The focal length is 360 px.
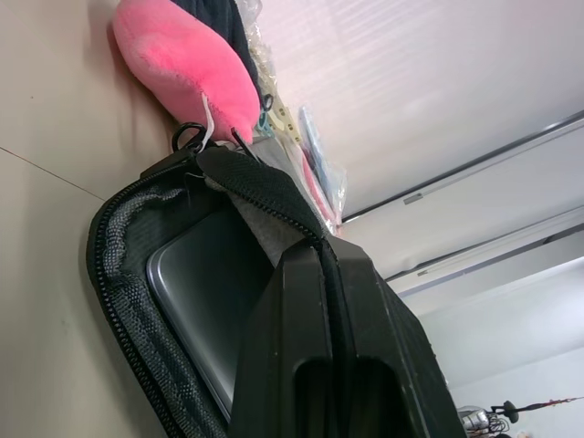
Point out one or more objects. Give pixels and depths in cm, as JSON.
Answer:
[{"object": "silver laptop", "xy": [196, 300], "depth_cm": 12.4}]

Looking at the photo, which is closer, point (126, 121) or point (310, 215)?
point (310, 215)

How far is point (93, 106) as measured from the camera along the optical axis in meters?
0.166

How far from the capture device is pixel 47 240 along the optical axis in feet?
0.384

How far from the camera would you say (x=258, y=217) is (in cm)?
11.3

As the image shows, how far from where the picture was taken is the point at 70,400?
4.02 inches

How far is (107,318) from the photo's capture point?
0.362ft

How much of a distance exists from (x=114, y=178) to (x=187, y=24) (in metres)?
0.096

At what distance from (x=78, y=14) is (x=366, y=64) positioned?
853 millimetres

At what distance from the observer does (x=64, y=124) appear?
14.4cm

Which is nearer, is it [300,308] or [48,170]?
[300,308]

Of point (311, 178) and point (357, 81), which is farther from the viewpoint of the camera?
point (357, 81)

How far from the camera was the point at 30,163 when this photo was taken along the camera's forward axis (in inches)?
4.82

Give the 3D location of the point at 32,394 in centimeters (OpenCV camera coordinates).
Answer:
(-6.7, 4.5, 9.4)

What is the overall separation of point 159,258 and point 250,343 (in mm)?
69

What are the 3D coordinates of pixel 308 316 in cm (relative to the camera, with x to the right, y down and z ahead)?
(0.3, 1.6, 6.2)

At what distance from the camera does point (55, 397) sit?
0.098 meters

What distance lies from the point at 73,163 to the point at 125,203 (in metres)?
0.041
